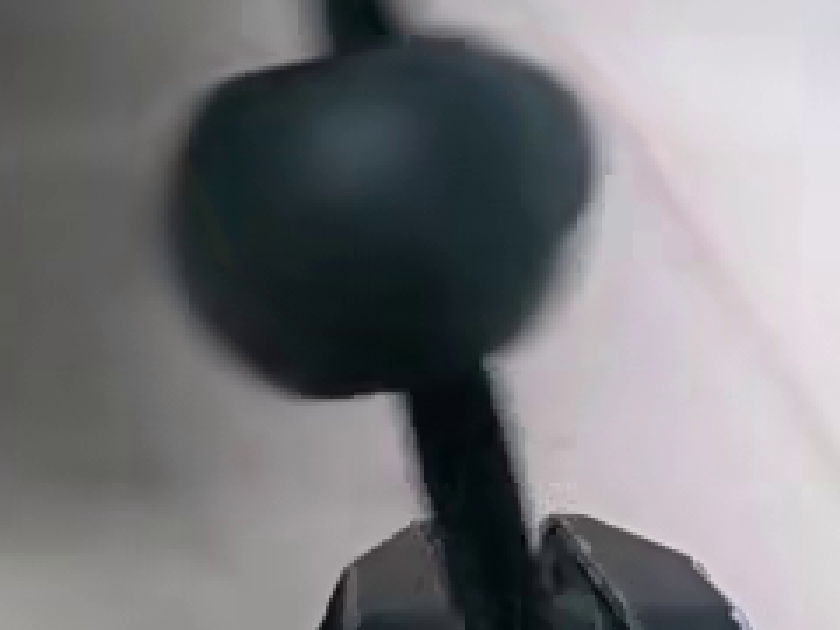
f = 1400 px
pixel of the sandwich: sandwich not found
round black bead in frame: Y
